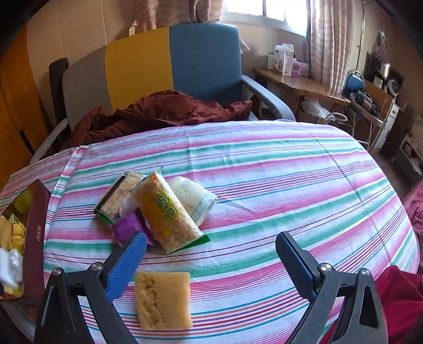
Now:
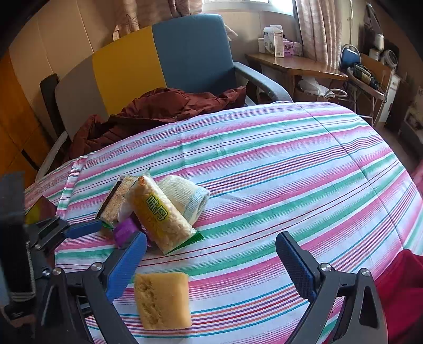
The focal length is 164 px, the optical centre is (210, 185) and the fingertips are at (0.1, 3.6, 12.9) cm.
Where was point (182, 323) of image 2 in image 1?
[184, 323]
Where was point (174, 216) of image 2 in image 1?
[183, 216]
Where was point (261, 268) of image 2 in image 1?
[261, 274]
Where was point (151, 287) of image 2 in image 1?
[154, 285]
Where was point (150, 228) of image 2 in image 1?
[155, 226]
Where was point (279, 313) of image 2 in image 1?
[276, 317]
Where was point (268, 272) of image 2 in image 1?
[268, 278]
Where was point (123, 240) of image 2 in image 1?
[124, 236]
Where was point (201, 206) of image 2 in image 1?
[208, 210]
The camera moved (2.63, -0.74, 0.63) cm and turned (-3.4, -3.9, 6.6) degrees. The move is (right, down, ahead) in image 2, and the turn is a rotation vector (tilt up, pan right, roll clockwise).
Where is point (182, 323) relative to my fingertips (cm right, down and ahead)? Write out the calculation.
In image 1: (184, 323)
Lens distortion: too large to triangulate
Depth: about 11.5 cm
Right of the camera: about -2.8 cm
Down from the camera: about 13.5 cm
Offset = (right, down, depth) - fingertips = (-2.8, 13.5, 11.5) - (0.1, 3.6, 12.9) = (-2.9, 9.9, -1.4) cm
Would closing now pinch that exact spot? no
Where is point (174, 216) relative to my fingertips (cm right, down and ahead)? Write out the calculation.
In image 1: (183, 216)
Lens distortion: small
Corrected for the turn = (183, 216) rotated by (3.4, 3.9, -6.6) degrees = (198, 208)
Parallax in x = 198 - 174 = 24 px
Pixels from centre = 198 - 210 = -12 px
Depth = (focal length * move right - pixels from centre * move ahead) / parallax = (164 * 2.63 - (-12) * 0.63) / 24 = (431.32 - (-7.56)) / 24 = 438.88 / 24 = 18.3 cm
Right of the camera: about -4.2 cm
Down from the camera: about 3.6 cm
Offset = (right, down, depth) - fingertips = (-4.2, 3.6, 18.3) - (0.1, 3.6, 12.9) = (-4.3, 0.0, 5.4) cm
Would closing now pinch that exact spot? no
